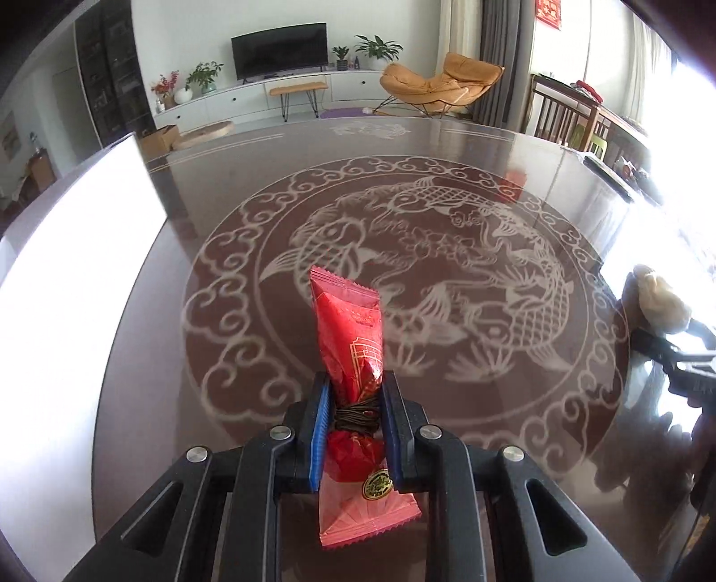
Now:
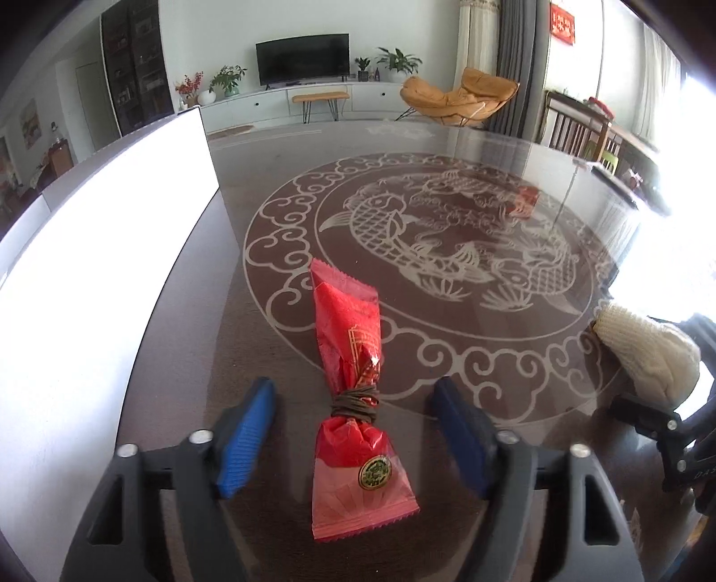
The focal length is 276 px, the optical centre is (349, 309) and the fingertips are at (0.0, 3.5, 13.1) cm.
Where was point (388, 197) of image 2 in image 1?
[344, 224]
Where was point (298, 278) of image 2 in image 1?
[232, 351]
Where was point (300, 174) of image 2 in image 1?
[249, 197]
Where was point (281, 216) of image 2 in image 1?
[222, 259]
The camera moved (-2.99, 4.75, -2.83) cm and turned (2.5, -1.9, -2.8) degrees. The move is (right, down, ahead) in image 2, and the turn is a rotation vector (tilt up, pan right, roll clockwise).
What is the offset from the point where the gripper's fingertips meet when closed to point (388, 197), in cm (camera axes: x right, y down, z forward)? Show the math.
Match in image 1: (344, 224)
Lens distortion: too large to triangulate
Depth ≈ 24.5 cm
Right of the camera ≈ 3.6 cm
Down from the camera ≈ -10.6 cm
From the fingertips = (right, down, depth) - fingertips = (3.6, -10.6, 24.5) - (0.0, 3.5, 13.1) = (3.6, -14.1, 11.4) cm
Would the fingertips close on that exact spot? no
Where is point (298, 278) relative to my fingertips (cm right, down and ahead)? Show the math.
Match in image 1: (232, 351)
Lens distortion: small
Without the rotation = (232, 351) rotated by (-2.5, 1.9, 2.8) degrees = (240, 357)
Disparity in y = 357 - 278 = 79 px
Pixels from centre = 357 - 309 = 48 px
Depth = (focal length * move down - pixels from centre * move ahead) / disparity = (276 * 4.75 - 48 * (-2.83)) / 79 = (1311 - (-135.84)) / 79 = 1446.84 / 79 = 18.3 cm
Right of the camera = (x - centre x) * depth / focal length = (298 - 349) * 18.3 / 276 = -3.4 cm
Down from the camera = (y - centre y) * depth / focal length = (278 - 309) * 18.3 / 276 = -2.1 cm
From the fingertips = (right, down, depth) - fingertips = (-3.4, -2.1, 18.3) - (0.0, 3.5, 13.1) = (-3.4, -5.6, 5.2) cm
Would the fingertips close on that exact spot? no
